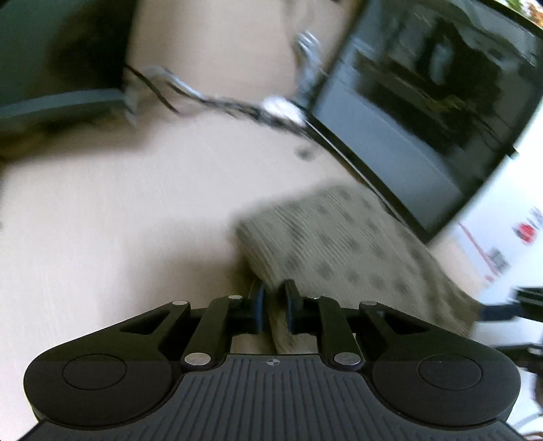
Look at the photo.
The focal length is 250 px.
**Question:** Please verify whether the lens is less than 0.8 meters from the spot at pixel (x=238, y=81).
**Answer:** yes

**Question:** What is the depth value of the spot at pixel (x=205, y=249) (metres)?
**Answer:** 0.224

**Question:** I need to know if the monitor at pixel (x=424, y=119) is closer than 0.18 meters to the camera.
**Answer:** no

**Question:** Compare the depth of the spot at pixel (x=98, y=325) and the spot at pixel (x=384, y=95). Which is farther?
**Answer:** spot at pixel (x=384, y=95)

**Question:** Next: the spot at pixel (x=335, y=91) or the spot at pixel (x=393, y=137), which is closer to the camera?
**Answer:** spot at pixel (x=393, y=137)

**Question:** Estimate how far the spot at pixel (x=98, y=325) lies from the monitor at pixel (x=424, y=119) in the physical scene. (in metres)
**Answer:** 0.434

**Question:** Where along the depth axis is the spot at pixel (x=300, y=95), counting from the camera (metres)?
**Answer:** 0.476

**Question:** how far is it the spot at pixel (x=238, y=81) to the spot at pixel (x=384, y=95)
(in metres)
**Answer:** 0.258

